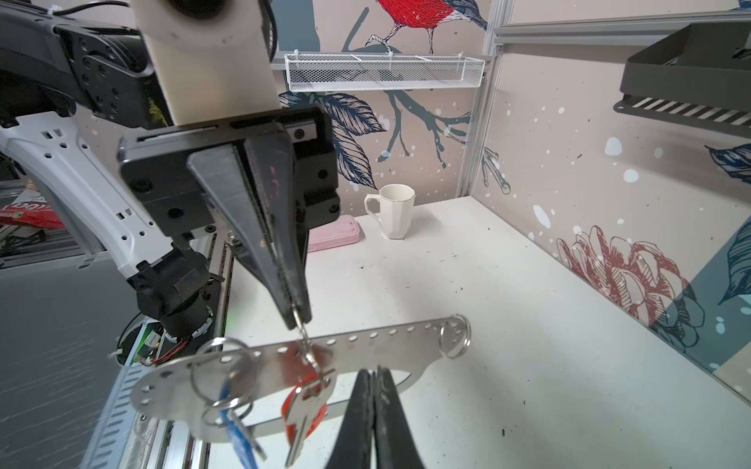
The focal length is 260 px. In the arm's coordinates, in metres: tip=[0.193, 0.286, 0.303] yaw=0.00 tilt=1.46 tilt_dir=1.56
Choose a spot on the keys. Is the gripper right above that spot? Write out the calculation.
Keys: pixel (302, 409)
Spot straight below the gripper: below the image
Error right in the image ≈ -0.029 m
Error up in the image ≈ 0.005 m
Image right, in the arm's axes = (cos(yaw), sin(yaw)) = (cos(0.00), sin(0.00)) = (1.000, 0.000)
Image up, in the arm's axes = (-sin(yaw), cos(yaw)) = (0.000, 1.000)
Move = error right × image right + error up × image up = -0.029 × (1.000, 0.000) + 0.005 × (0.000, 1.000) = (-0.029, 0.005) m
New position = tip + move = (0.193, 0.286) + (-0.029, 0.005) = (0.164, 0.291) m
Distance to move = √((-0.029)² + 0.005²) = 0.029 m
Lined up (within 0.02 m)? 0.029 ≥ 0.02, so no
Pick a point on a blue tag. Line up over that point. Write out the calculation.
Blue tag: pixel (239, 434)
Spot straight below the gripper: below the image
Error right in the image ≈ -0.051 m
Error up in the image ≈ -0.005 m, ignoring height (the point only appears above the landing spot because of the viewpoint)
Image right, in the arm's axes = (cos(yaw), sin(yaw)) = (cos(0.00), sin(0.00)) = (1.000, 0.000)
Image up, in the arm's axes = (-sin(yaw), cos(yaw)) = (0.000, 1.000)
Move = error right × image right + error up × image up = -0.051 × (1.000, 0.000) + (-0.005) × (0.000, 1.000) = (-0.051, -0.005) m
New position = tip + move = (0.193, 0.286) + (-0.051, -0.005) = (0.142, 0.281) m
Distance to move = √((-0.051)² + (-0.005)²) = 0.051 m
Lined up before moving (within 0.02 m)? 0.051 ≥ 0.02, so no
